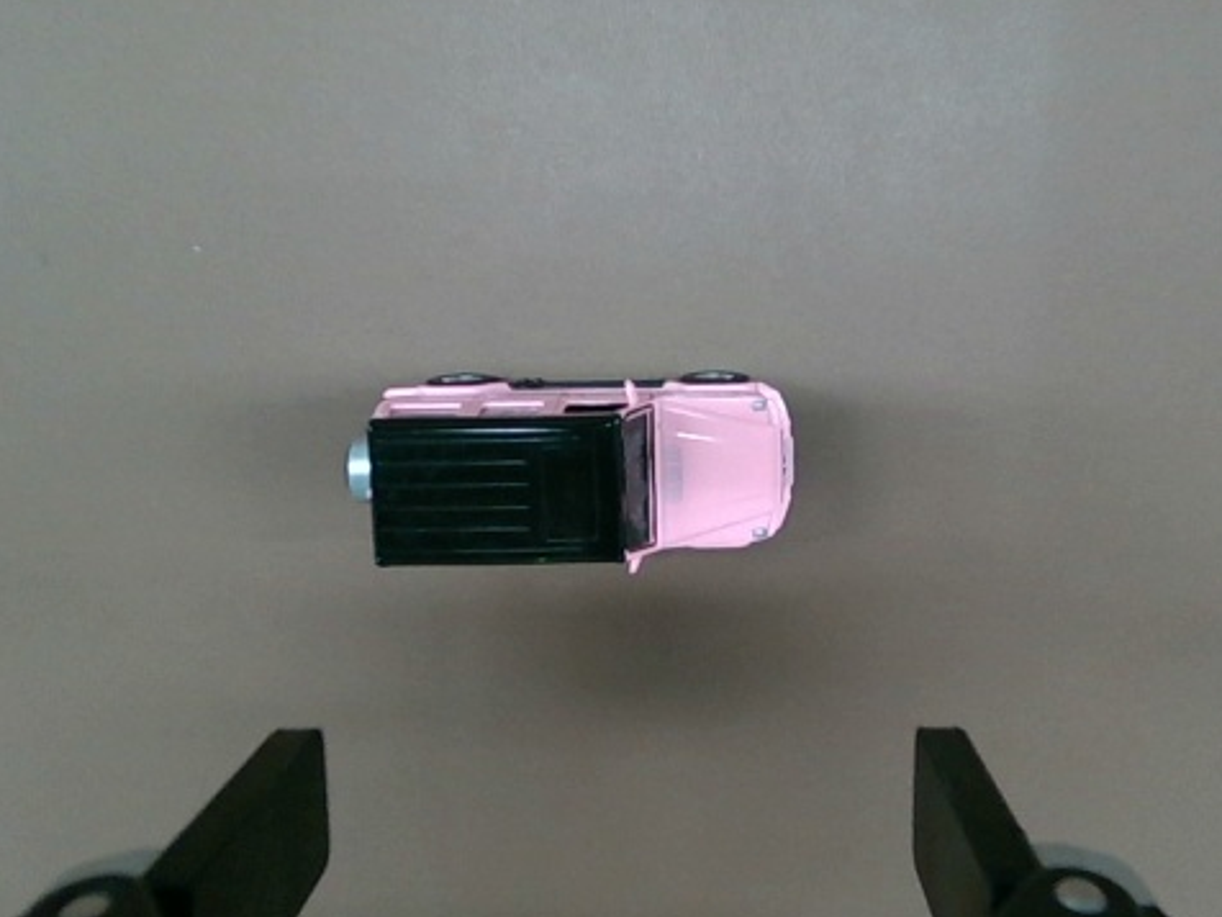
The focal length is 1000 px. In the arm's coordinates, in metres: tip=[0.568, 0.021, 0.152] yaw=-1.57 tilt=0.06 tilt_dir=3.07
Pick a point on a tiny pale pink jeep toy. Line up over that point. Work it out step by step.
Tiny pale pink jeep toy: at (573, 479)
Going straight down, the gripper lands at: (652, 519)
Offset right in the image ≈ -0.020 m
Offset up in the image ≈ 0.016 m
Image right, in the arm's axes = (cos(yaw), sin(yaw)) = (cos(-1.57), sin(-1.57)) = (0.001, -1.000)
Image up, in the arm's axes = (-sin(yaw), cos(yaw)) = (1.000, 0.001)
Move = offset right * image right + offset up * image up = -0.020 * (0.001, -1.000) + 0.016 * (1.000, 0.001) = (0.016, 0.020) m
Goal = tip + move = (0.568, 0.021) + (0.016, 0.020) = (0.584, 0.041) m
Length of the move = sqrt(0.016^2 + 0.020^2) = 0.026 m
Lined up before the move (within 0.02 m)? 0.026 >= 0.02, so no
